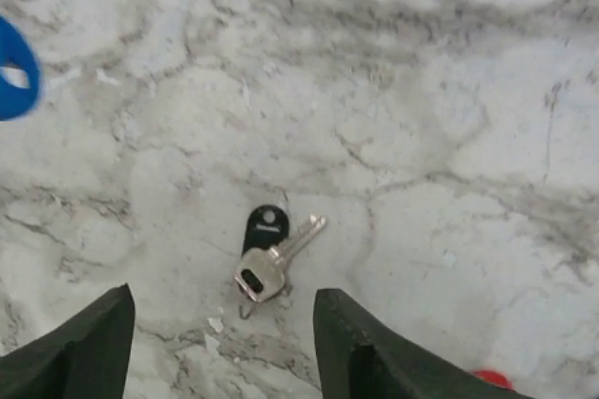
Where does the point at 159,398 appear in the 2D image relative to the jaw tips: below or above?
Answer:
below
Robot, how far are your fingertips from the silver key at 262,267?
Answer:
12.0 cm
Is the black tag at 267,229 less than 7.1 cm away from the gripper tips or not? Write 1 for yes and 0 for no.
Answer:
0
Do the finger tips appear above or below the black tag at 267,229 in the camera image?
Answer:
below
